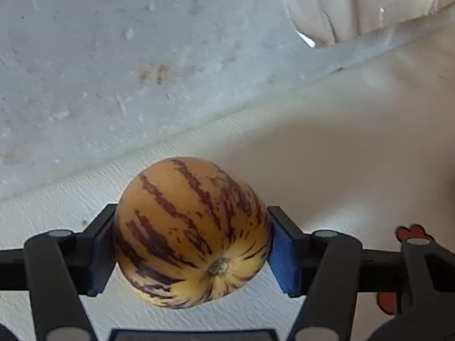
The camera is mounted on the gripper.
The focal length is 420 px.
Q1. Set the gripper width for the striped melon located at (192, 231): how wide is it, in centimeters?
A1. Around 4.6 cm

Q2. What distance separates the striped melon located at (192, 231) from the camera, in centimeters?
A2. Around 11.1 cm

